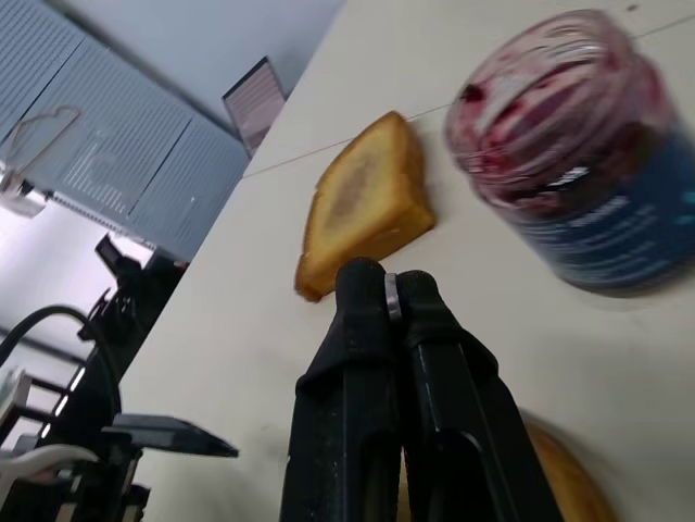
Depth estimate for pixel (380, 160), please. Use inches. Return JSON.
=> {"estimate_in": 11.9}
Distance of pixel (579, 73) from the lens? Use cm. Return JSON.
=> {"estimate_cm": 11.2}
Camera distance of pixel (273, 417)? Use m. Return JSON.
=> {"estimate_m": 0.274}
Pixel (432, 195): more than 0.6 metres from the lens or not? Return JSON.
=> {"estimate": false}
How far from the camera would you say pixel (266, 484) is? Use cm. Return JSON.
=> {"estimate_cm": 24.2}
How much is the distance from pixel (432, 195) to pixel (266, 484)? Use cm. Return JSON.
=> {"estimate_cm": 19.7}
